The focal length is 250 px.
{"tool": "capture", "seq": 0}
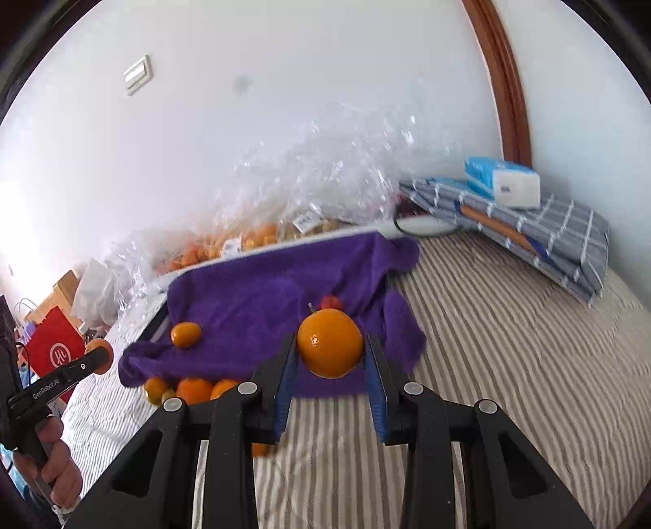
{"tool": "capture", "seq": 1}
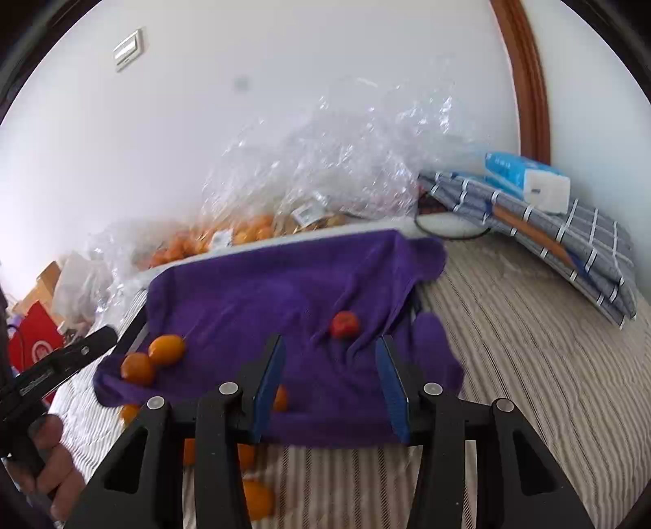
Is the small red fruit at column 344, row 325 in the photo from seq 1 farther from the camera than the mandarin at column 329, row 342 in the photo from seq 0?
yes

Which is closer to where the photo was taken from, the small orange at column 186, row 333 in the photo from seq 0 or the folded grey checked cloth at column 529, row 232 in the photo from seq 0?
the folded grey checked cloth

